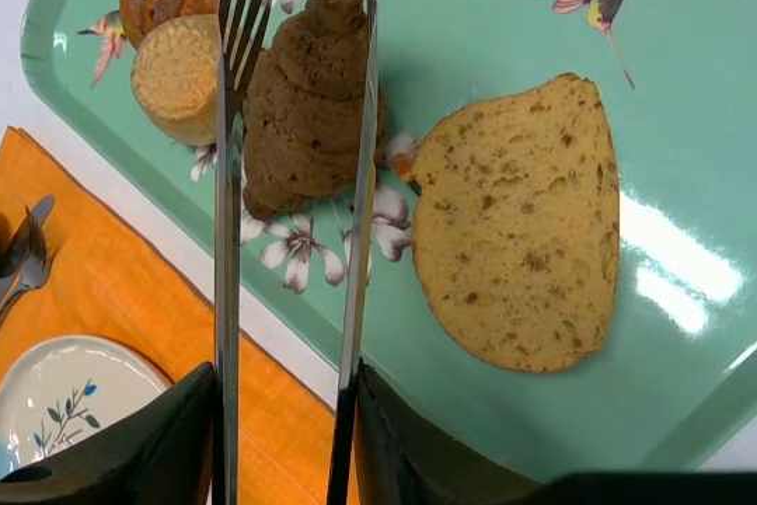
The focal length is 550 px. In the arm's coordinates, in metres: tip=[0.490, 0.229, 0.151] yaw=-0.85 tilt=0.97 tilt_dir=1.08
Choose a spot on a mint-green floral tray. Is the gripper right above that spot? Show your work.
Mint-green floral tray: pixel (467, 35)
Spot straight below the gripper: (416, 350)
Error right in the picture ≈ 0.024 m
Error up in the picture ≈ 0.140 m
Picture right, in the arm's axes = (cos(yaw), sin(yaw)) = (cos(-0.85), sin(-0.85)) = (0.660, -0.751)
Picture up, in the arm's axes = (-sin(yaw), cos(yaw)) = (0.751, 0.660)
Move = error right · picture right + error up · picture up = 0.024 · (0.660, -0.751) + 0.140 · (0.751, 0.660) = (0.121, 0.074) m
Goal = tip + move = (0.490, 0.229) + (0.121, 0.074) = (0.611, 0.303) m
Distance to move = √(0.121² + 0.074²) = 0.142 m
Lined up (within 0.02 m)? 0.142 ≥ 0.02, so no
